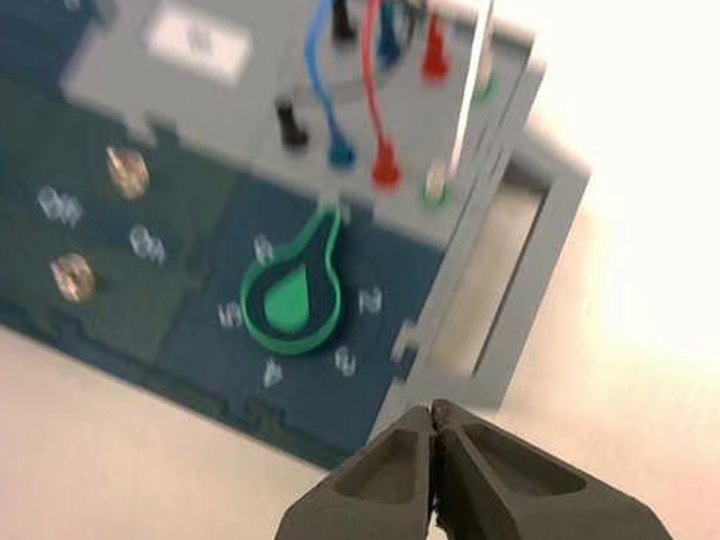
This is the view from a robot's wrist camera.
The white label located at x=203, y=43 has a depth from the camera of 298 millimetres.
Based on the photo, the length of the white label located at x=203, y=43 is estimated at 50 millimetres.
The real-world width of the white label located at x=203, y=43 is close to 28 millimetres.
